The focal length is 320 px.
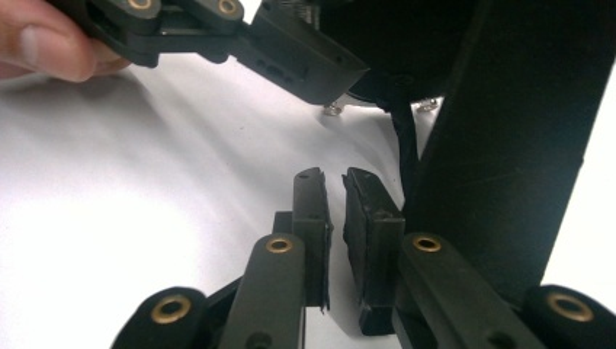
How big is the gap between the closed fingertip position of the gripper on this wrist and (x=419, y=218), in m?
0.033

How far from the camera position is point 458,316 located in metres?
0.049

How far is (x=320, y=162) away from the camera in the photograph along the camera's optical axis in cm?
16.1

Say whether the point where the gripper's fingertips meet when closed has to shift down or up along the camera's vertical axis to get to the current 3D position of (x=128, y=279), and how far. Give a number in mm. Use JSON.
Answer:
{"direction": "down", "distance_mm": 34}

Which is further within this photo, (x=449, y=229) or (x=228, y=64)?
(x=228, y=64)

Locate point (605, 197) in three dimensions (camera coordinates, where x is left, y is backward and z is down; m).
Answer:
(-0.155, -0.164, 0.012)

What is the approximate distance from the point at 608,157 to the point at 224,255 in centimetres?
21.6

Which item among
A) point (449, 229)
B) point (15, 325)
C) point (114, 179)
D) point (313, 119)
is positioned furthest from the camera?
point (313, 119)

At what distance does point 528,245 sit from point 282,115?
12.9 cm

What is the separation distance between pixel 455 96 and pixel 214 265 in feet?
0.347

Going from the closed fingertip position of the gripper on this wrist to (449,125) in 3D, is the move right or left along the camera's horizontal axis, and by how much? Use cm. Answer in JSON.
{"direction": "right", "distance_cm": 2.8}

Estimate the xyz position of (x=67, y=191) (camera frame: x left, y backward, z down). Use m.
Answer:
(0.107, -0.140, 0.008)

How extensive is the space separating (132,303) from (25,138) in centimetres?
10.5

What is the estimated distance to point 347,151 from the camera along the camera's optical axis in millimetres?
167

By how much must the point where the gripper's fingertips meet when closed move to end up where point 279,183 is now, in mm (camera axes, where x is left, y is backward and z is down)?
(22, -40, -2)

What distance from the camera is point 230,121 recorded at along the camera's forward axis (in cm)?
17.2

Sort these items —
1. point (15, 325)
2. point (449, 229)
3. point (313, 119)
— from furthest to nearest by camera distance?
point (313, 119) → point (15, 325) → point (449, 229)

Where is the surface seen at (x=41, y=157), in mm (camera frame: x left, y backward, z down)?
(126, -149, -8)

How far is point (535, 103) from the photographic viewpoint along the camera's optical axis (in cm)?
9.6

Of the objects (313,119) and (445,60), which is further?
(313,119)

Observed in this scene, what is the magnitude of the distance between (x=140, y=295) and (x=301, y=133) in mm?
105

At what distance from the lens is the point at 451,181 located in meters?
0.084

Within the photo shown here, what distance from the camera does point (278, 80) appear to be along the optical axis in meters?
0.112

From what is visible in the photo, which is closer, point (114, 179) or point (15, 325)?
point (15, 325)

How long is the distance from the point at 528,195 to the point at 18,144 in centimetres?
21.1

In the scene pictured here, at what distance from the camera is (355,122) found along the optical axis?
17.9cm

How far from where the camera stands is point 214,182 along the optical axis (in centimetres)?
14.9
